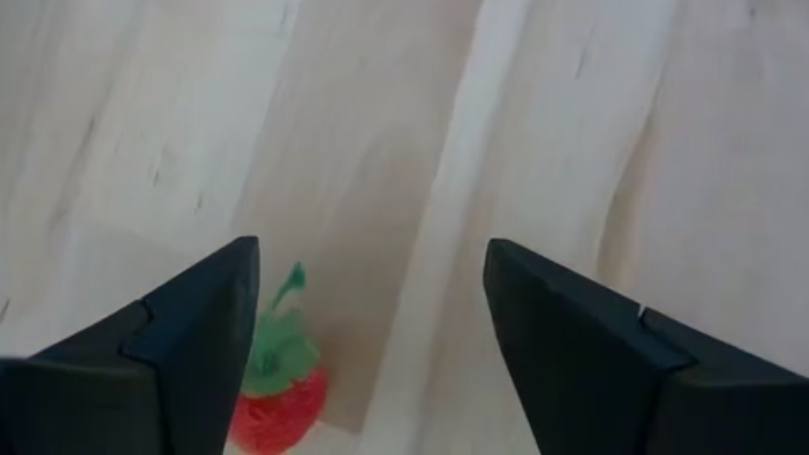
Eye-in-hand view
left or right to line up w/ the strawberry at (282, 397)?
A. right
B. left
B
